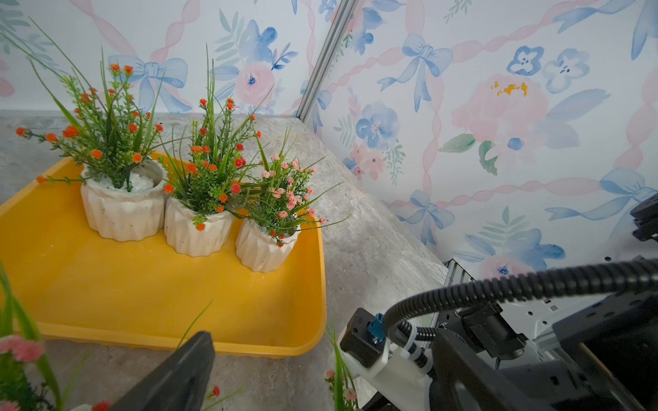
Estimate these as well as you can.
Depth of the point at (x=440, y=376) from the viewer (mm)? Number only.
90
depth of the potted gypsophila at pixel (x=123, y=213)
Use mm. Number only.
280
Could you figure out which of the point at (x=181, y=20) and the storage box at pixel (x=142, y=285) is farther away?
point at (x=181, y=20)
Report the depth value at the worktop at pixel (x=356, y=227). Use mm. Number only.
588
